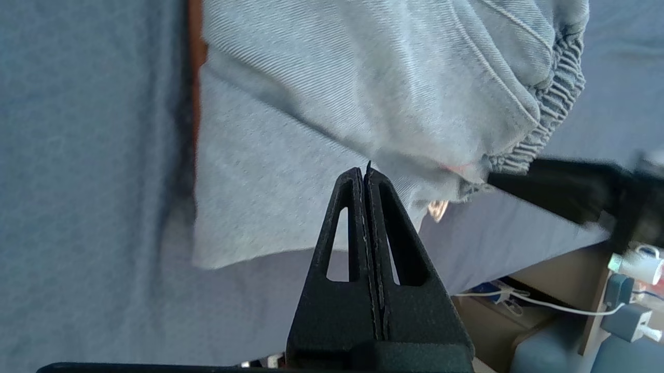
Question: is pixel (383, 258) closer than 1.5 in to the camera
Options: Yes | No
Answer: No

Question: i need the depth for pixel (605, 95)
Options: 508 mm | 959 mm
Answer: 508 mm

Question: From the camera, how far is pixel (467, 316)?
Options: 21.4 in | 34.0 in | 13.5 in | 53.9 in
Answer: 53.9 in

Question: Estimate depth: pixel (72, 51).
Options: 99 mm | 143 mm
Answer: 143 mm

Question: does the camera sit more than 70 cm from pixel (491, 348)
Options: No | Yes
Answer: Yes

